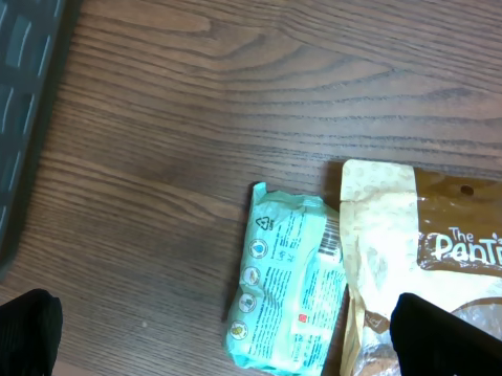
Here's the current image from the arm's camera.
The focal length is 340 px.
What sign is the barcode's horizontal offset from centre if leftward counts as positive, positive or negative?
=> negative
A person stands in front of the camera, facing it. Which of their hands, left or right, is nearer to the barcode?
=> left
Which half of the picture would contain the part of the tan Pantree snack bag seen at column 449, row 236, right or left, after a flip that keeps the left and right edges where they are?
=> right
